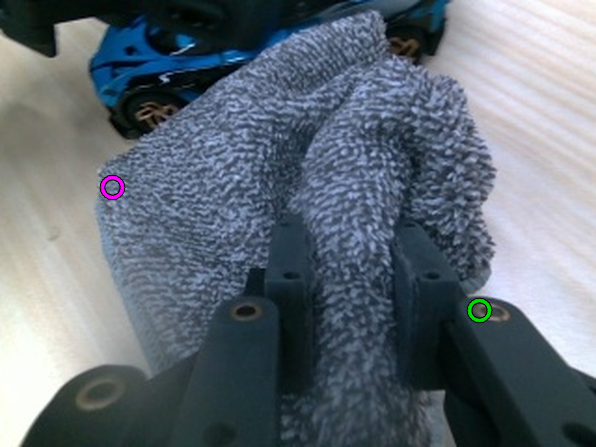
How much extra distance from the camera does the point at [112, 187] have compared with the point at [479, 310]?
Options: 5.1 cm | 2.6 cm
5.1 cm
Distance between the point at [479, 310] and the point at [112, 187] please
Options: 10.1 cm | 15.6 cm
10.1 cm
